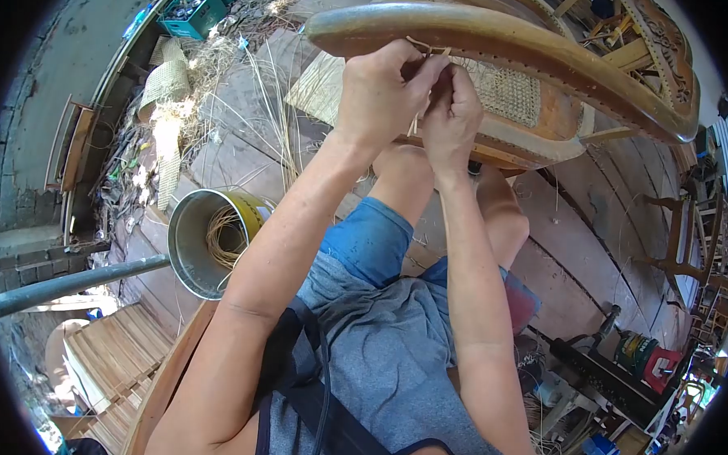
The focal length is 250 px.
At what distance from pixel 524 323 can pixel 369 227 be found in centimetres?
93.1

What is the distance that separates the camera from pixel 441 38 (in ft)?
0.573

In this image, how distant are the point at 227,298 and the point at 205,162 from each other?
2.887 ft

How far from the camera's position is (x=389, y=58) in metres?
0.171

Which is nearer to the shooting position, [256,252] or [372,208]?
[256,252]

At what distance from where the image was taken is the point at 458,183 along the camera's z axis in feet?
0.842

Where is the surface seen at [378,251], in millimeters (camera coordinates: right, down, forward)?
(24, 39, 412)

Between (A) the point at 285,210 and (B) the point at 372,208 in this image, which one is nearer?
(A) the point at 285,210

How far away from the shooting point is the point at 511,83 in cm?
43.8

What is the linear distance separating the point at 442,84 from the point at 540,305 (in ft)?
3.473

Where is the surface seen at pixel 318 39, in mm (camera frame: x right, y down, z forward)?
(-43, -178, 185)

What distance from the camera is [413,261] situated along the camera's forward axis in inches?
34.92

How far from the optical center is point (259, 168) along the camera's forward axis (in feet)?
2.812

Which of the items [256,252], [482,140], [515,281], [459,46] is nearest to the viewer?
[459,46]

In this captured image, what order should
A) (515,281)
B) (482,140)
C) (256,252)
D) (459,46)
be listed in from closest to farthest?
(459,46) < (256,252) < (482,140) < (515,281)

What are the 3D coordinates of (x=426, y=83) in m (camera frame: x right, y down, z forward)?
(0.057, -0.134, 0.200)

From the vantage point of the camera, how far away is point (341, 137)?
227 millimetres

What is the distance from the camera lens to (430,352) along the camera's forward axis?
37.2 cm

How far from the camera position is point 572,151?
34.2cm

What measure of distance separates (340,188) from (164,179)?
4.663 ft

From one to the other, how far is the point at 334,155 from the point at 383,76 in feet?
0.284

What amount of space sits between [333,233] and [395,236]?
11.9cm

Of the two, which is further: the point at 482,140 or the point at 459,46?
the point at 482,140
